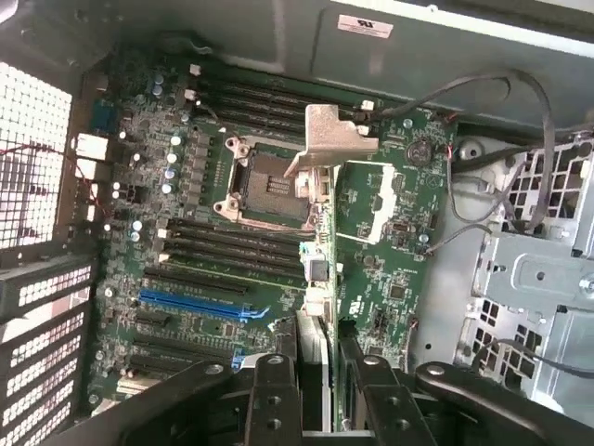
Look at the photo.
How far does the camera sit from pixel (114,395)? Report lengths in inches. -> 13.0 in.
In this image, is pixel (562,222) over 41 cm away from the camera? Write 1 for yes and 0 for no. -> 0
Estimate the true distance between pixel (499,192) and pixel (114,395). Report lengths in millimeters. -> 398 mm.
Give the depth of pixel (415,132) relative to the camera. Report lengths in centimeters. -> 31.7 cm.
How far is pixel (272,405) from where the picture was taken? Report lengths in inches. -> 3.2 in.
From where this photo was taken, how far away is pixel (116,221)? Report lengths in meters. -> 0.316 m.
